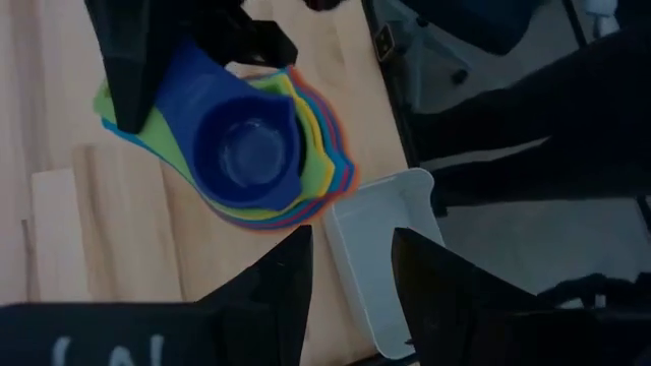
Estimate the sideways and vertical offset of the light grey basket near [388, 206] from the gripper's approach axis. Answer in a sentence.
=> Move 74 millimetres to the right and 132 millimetres down.
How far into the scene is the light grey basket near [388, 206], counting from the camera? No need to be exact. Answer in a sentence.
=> I'd estimate 467 millimetres.
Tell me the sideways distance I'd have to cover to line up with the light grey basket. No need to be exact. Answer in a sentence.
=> It's 74 millimetres to the right.
